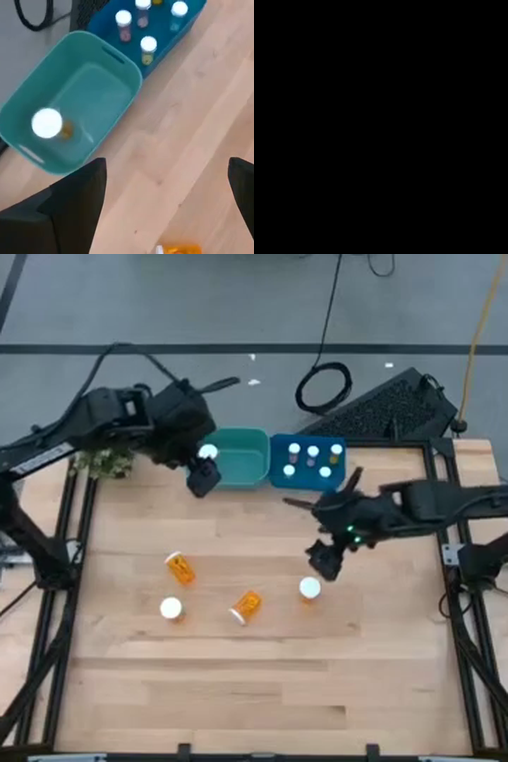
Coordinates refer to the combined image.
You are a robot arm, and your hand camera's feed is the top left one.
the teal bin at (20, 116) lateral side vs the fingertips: left
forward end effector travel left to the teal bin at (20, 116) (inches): 9.9
